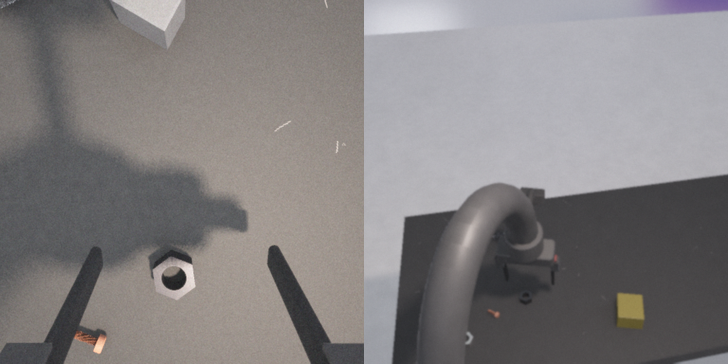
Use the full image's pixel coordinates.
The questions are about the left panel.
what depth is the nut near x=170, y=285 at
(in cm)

about 20.5 centimeters

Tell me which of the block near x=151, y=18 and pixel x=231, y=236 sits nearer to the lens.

the block near x=151, y=18

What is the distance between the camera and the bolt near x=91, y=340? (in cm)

about 20.8 centimeters

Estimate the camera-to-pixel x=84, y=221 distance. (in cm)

about 20.8 centimeters

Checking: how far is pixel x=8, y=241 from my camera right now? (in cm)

about 20.9 centimeters

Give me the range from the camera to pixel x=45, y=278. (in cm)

about 21.2 centimeters

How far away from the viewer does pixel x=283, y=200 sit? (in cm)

about 20.7 centimeters

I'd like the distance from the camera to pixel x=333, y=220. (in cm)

about 20.8 centimeters

